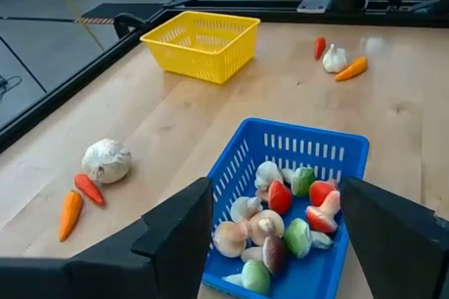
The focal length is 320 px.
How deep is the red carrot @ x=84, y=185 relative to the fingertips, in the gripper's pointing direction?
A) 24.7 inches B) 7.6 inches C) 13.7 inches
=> B
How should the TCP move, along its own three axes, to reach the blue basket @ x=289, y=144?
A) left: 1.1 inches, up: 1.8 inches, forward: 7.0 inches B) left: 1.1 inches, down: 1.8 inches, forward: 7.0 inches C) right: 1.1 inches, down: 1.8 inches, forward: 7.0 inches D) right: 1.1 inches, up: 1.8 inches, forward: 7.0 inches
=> C
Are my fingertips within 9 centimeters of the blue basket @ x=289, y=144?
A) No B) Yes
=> A
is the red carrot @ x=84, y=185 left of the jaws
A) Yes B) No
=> A
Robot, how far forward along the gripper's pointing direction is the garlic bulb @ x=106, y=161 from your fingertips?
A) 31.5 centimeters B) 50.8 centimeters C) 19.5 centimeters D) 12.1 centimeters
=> C
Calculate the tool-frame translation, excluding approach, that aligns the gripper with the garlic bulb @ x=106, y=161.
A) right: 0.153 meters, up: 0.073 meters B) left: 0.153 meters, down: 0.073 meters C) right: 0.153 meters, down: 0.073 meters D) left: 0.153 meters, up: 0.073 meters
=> B
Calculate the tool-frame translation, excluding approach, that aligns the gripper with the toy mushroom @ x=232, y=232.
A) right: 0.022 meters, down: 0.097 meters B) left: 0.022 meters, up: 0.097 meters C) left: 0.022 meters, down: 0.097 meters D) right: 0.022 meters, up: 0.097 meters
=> C
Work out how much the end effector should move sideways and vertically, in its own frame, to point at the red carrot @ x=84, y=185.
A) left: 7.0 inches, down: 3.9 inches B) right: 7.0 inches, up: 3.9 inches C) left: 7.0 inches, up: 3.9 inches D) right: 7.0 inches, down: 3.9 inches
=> A
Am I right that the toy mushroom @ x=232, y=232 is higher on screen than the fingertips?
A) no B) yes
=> A
